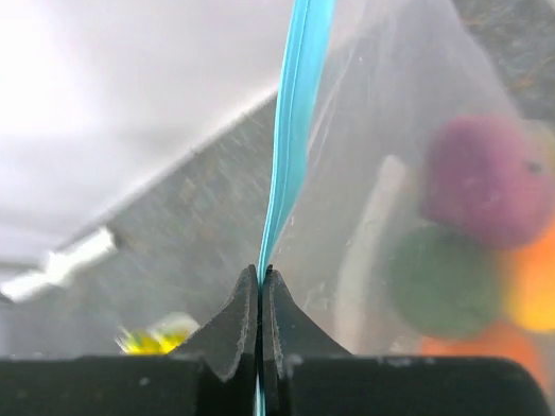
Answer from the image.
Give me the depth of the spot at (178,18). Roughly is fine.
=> I'd say 46 cm.
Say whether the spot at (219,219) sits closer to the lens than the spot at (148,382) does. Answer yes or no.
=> no
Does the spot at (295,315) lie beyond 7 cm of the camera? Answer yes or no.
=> yes
